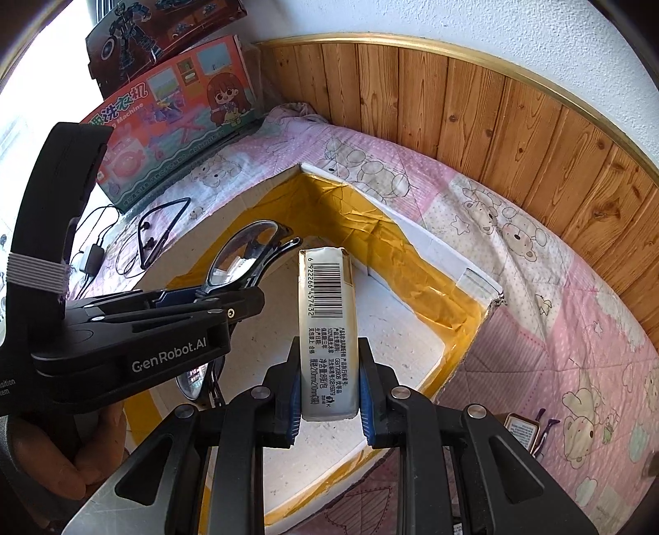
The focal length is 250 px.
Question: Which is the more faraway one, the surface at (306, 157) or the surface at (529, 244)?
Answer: The surface at (306, 157)

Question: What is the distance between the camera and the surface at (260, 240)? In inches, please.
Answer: Approx. 6.9 inches

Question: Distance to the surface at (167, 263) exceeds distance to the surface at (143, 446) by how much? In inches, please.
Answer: Approx. 6.2 inches

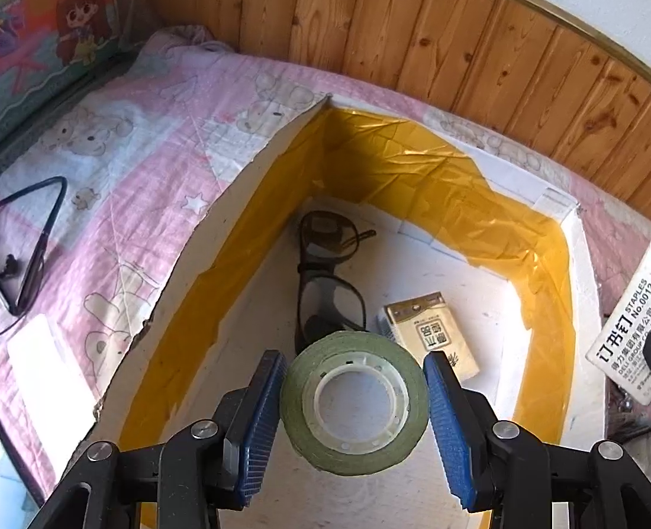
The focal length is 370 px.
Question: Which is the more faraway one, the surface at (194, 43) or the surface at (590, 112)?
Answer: The surface at (194, 43)

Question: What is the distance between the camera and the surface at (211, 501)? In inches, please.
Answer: Approx. 2.5 inches

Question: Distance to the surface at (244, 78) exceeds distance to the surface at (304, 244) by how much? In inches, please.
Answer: Approx. 6.3 inches

